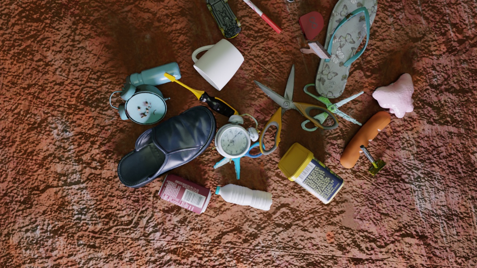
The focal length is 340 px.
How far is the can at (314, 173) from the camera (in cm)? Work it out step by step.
Edge pixels: (284, 154), (336, 194)
Physical size across the view: about 14.9 cm
Size in the image = sqrt((336 - 284)^2 + (194 - 154)^2) = 66 px
Depth = focal length * physical size / size in the image = 340 * 14.9 / 66 = 76.8 cm
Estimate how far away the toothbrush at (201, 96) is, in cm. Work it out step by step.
Edge pixels: (164, 73), (234, 114)
Physical size across the view: about 18.6 cm
Size in the image = sqrt((234 - 164)^2 + (114 - 73)^2) = 81 px
Depth = focal length * physical size / size in the image = 340 * 18.6 / 81 = 78.1 cm
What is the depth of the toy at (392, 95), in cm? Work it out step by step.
Edge pixels: (373, 97), (411, 76)
Physical size across the view: about 10.3 cm
Size in the image = sqrt((411 - 373)^2 + (97 - 76)^2) = 43 px
Depth = focal length * physical size / size in the image = 340 * 10.3 / 43 = 81.4 cm
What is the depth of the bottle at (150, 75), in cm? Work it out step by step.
Edge pixels: (127, 83), (179, 68)
Physical size across the view: about 12.3 cm
Size in the image = sqrt((179 - 127)^2 + (83 - 68)^2) = 54 px
Depth = focal length * physical size / size in the image = 340 * 12.3 / 54 = 77.4 cm
